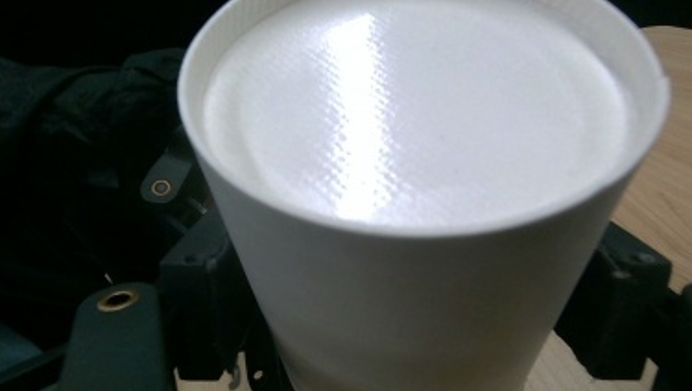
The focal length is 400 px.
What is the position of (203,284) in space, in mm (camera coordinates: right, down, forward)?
(-24, 15, 70)

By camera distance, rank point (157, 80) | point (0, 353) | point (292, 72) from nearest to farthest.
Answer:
point (292, 72)
point (0, 353)
point (157, 80)

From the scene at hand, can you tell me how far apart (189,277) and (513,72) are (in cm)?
6.3

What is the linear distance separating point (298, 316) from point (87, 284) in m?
0.300

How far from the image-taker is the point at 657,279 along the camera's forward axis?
66 mm

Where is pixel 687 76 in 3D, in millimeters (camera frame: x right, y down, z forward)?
(332, -116, 374)

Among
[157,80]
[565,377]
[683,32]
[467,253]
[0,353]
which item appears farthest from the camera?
[683,32]

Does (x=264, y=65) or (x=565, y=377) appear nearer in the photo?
(x=264, y=65)

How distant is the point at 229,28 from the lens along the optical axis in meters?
0.066

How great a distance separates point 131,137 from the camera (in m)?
0.295

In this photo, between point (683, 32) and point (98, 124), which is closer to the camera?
point (98, 124)

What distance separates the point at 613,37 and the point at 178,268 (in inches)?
3.11

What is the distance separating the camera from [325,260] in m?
0.047

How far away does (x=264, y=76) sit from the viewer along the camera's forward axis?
6.3 cm

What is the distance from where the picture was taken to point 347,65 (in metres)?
0.063

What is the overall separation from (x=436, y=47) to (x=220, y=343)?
0.207 ft

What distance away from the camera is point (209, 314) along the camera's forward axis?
7.1cm

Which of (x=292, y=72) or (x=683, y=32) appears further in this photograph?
(x=683, y=32)

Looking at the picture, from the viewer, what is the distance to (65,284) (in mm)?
283

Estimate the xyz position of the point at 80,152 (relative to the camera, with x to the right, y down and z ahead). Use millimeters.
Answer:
(-197, -32, 304)

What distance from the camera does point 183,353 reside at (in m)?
0.072

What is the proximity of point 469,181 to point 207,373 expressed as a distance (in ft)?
0.191

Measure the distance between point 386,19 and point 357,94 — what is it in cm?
1.8
